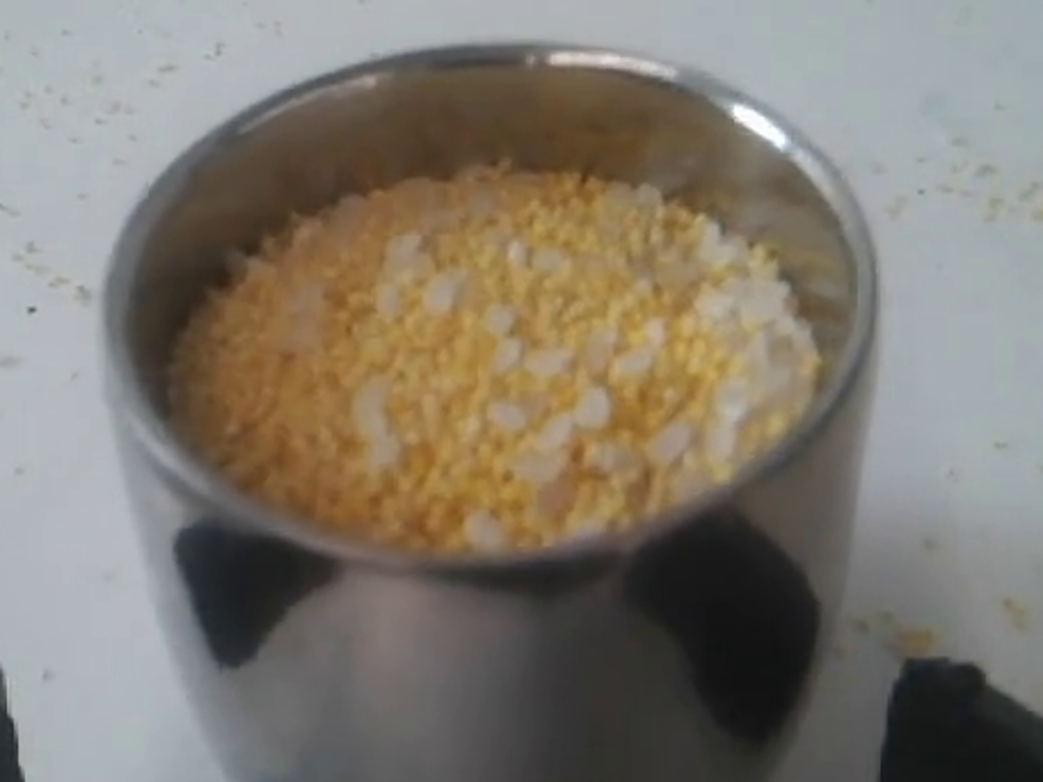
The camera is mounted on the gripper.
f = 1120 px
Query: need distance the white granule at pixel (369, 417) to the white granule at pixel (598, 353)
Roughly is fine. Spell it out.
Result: two centimetres
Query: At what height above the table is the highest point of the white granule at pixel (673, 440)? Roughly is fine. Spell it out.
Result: seven centimetres
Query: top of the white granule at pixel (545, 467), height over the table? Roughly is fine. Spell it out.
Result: seven centimetres
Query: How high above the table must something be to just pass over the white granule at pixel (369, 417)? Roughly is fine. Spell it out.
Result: seven centimetres
